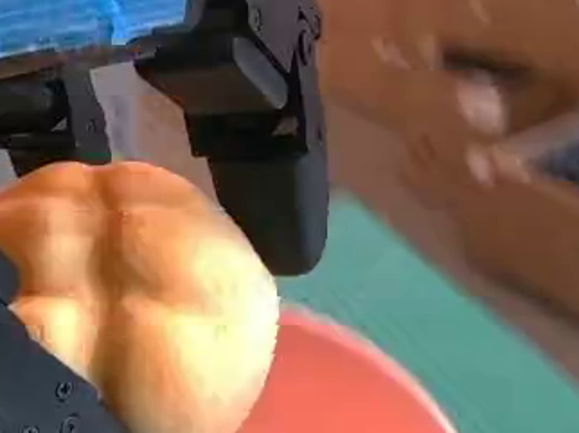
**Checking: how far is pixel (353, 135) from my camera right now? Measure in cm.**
220

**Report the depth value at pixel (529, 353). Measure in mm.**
421

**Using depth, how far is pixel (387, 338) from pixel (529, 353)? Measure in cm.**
8

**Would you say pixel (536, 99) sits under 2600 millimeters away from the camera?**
yes

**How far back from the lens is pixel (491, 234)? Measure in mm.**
1549

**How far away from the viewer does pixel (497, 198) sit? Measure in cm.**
150

